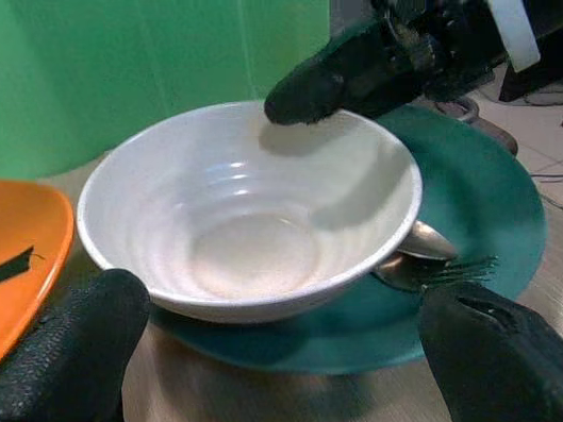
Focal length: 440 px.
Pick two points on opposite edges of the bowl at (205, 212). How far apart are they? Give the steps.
True span ≈ 14.5 cm
Endpoints: (78, 212), (417, 212)
Span in pixels = 417 - 78 = 339 px
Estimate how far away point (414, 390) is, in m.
0.184
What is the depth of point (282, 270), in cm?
22.6
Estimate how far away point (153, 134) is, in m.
0.236
